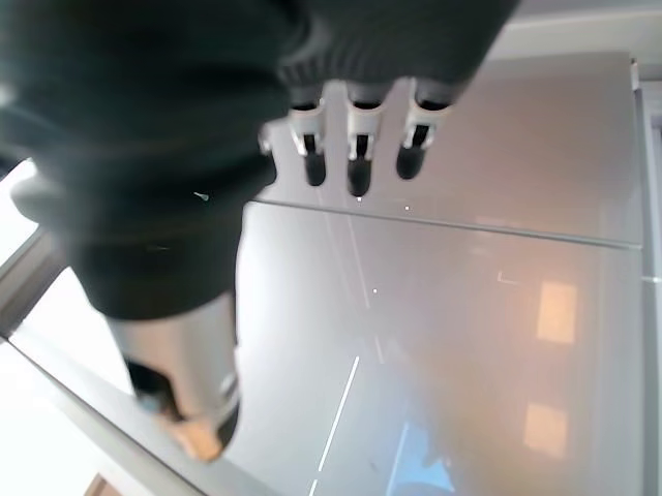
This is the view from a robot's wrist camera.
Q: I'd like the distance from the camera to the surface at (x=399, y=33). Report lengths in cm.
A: The camera is 6.3 cm from the surface at (x=399, y=33).
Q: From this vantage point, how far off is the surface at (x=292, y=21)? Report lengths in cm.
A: 5.3 cm from the camera.
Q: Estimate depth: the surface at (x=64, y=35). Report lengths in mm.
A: I'd estimate 40 mm.
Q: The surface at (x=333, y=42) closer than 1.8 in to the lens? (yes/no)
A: No
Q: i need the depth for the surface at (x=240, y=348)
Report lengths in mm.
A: Approximately 516 mm.
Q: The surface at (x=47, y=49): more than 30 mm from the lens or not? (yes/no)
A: Yes
